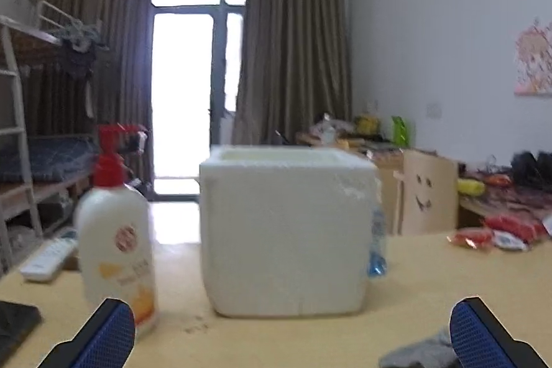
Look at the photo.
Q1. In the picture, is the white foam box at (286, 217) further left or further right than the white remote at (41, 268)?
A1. right

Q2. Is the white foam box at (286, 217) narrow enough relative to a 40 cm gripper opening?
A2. yes

